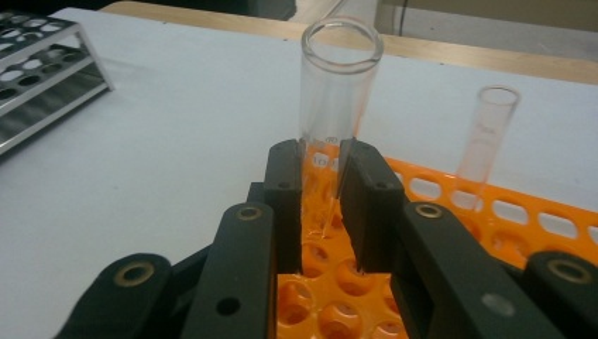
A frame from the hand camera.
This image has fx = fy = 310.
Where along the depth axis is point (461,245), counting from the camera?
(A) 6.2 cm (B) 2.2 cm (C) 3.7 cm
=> A
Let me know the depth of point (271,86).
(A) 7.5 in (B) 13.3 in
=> B
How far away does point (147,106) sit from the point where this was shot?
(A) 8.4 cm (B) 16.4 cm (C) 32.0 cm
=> C
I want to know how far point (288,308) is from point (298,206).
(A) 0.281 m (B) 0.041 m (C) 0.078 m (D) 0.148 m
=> C
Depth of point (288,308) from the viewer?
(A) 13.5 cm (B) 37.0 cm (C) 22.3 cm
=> A
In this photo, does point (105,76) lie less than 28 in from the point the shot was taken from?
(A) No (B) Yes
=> B
